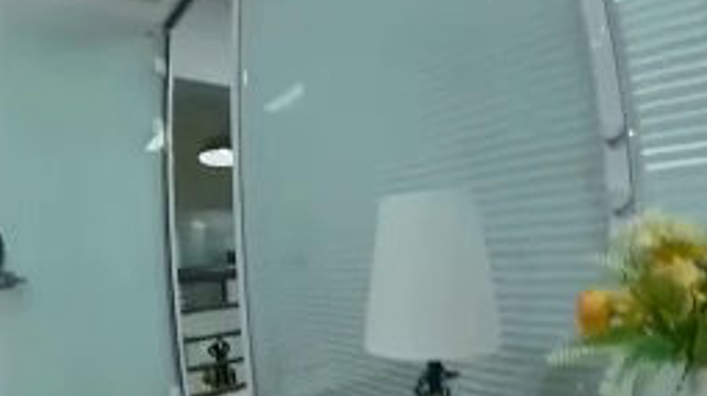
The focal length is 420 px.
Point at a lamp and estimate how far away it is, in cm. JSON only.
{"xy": [433, 303], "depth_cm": 41.5}
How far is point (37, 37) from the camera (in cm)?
158.4
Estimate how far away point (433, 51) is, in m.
0.744
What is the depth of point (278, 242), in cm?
116.1
